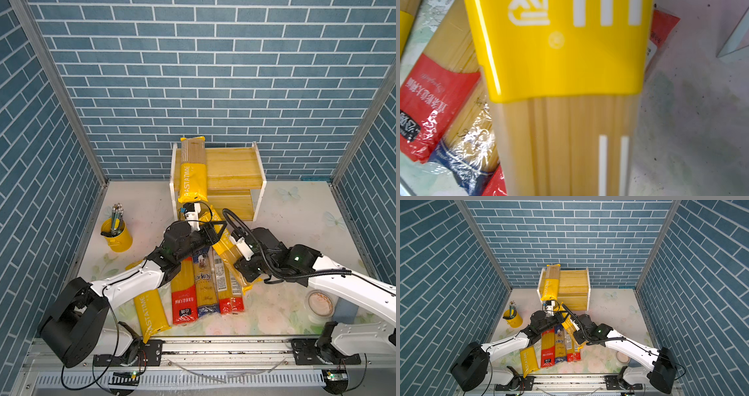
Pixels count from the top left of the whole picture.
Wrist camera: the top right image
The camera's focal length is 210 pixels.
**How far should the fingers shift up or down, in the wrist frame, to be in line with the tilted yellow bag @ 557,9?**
7.8 centimeters up

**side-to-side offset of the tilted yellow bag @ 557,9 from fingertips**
0.3 centimeters to the left

